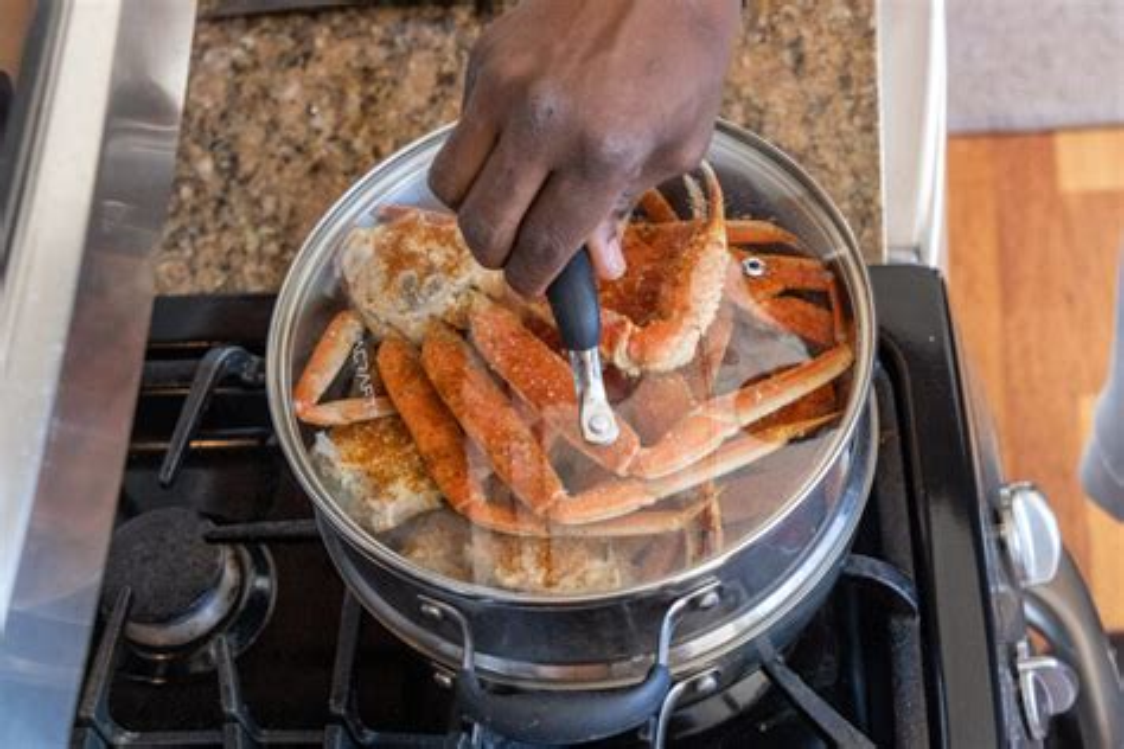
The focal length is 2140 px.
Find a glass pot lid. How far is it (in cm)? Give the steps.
Location: (503, 406)
Edge pixels: (276, 415), (864, 354)
Size in the image = √((864 - 276)² + (415 - 354)²) = 591 px
True size ≈ 28.4 cm
Depth = focal length · true size / size in the image = 2140 · 28.4 / 591 = 102.8 cm
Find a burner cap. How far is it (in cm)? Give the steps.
Location: (162, 565)
Edge pixels: (107, 605), (209, 525)
Size in the image = √((209 - 107)² + (605 - 525)²) = 130 px
True size ≈ 6.8 cm
Depth = focal length · true size / size in the image = 2140 · 6.8 / 130 = 111.9 cm
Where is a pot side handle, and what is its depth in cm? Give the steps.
Location: (567, 702)
Edge pixels: (458, 702), (669, 674)
Size in the image = √((669 - 458)² + (702 - 674)²) = 213 px
True size ≈ 9.7 cm
Depth = focal length · true size / size in the image = 2140 · 9.7 / 213 = 97.5 cm
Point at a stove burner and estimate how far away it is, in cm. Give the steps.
Location: (186, 593)
Edge pixels: (124, 525), (238, 653)
Size in the image = √((238 - 124)² + (653 - 525)²) = 171 px
True size ≈ 9.0 cm
Depth = focal length · true size / size in the image = 2140 · 9.0 / 171 = 112.6 cm
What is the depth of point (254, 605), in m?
1.13
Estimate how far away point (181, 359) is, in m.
1.21
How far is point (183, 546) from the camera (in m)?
1.13
